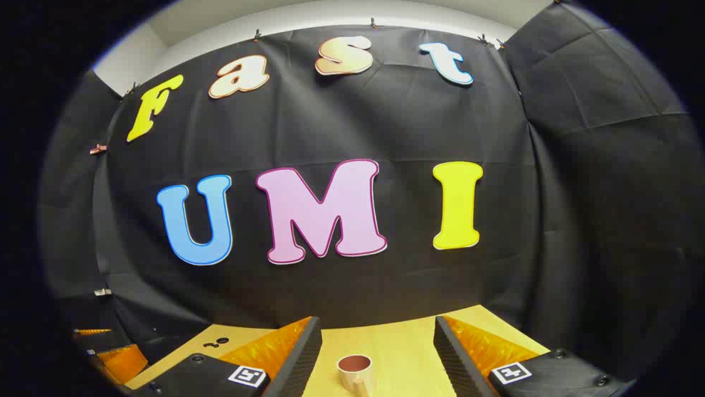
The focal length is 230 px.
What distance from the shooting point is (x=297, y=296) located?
0.652 metres

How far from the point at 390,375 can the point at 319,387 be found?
0.182 metres

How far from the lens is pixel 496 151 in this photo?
72.6cm

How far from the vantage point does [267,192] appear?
647 millimetres

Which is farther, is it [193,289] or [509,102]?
[509,102]

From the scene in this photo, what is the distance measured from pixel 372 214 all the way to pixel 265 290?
444 millimetres

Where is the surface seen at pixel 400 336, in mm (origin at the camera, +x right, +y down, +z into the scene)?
(143, 489, 581)

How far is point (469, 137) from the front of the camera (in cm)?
72.1

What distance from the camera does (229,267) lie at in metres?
0.637

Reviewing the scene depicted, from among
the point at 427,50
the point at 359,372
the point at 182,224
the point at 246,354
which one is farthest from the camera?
the point at 427,50

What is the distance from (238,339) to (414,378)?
630mm

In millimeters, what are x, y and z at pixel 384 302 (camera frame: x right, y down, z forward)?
(99, 378, 662)

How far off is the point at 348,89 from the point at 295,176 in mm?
383

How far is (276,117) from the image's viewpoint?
675 millimetres

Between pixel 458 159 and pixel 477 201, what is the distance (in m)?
0.176

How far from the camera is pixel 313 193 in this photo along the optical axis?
2.157ft

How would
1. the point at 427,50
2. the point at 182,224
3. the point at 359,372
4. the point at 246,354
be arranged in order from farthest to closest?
the point at 427,50
the point at 182,224
the point at 359,372
the point at 246,354

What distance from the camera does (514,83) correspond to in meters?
0.781

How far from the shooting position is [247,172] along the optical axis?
65.1 centimetres

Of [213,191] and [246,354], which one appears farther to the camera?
[213,191]

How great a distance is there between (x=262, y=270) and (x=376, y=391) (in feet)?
1.674

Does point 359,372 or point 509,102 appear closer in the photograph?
point 359,372

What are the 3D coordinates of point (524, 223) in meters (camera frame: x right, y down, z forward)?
(0.673, 0.096, 0.708)
